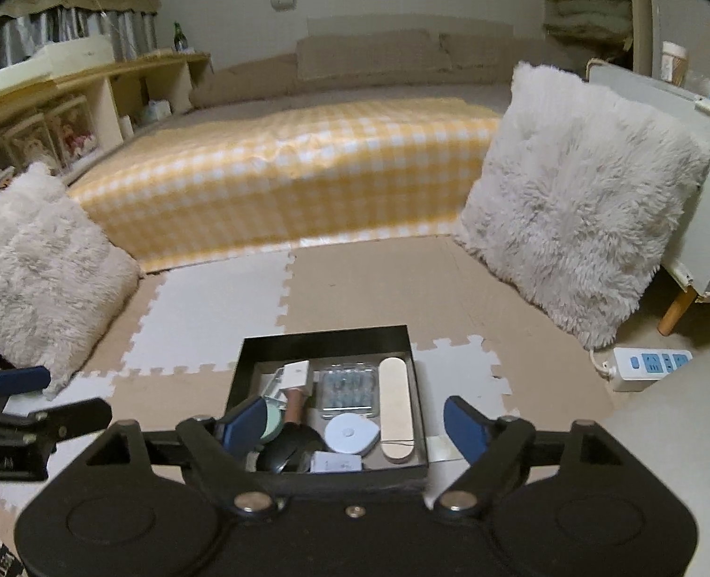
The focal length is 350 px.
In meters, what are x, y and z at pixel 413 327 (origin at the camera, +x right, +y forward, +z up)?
(0.084, 0.494, -0.056)

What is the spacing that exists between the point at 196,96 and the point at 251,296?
1.393m

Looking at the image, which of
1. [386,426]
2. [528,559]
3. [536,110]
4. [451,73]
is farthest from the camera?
[451,73]

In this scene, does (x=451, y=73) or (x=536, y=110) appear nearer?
(x=536, y=110)

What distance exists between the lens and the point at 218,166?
22.19 inches

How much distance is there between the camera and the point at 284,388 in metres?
0.379

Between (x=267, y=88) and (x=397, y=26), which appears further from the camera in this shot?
(x=397, y=26)

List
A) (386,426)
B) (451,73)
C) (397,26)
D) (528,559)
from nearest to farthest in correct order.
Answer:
(528,559)
(386,426)
(451,73)
(397,26)

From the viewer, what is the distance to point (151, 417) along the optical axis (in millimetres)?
403

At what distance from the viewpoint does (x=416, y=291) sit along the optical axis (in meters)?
0.559

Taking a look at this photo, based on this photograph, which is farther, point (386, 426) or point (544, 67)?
point (544, 67)

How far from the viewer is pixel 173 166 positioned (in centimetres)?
56.3

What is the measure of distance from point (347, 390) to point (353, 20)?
1973mm

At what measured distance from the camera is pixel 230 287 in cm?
62.3

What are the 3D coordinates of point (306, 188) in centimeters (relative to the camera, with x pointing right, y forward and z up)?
(-8.5, 60.1, 17.8)

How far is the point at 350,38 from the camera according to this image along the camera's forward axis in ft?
4.924

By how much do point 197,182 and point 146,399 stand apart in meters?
0.382

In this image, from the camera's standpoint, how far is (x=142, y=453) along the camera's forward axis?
63mm

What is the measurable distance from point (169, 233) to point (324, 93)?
1.119 meters

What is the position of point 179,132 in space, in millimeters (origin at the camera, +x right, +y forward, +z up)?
(-516, 865, 469)

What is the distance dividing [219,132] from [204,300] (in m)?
0.420

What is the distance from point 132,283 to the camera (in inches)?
25.22

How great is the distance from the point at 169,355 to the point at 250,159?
0.358m
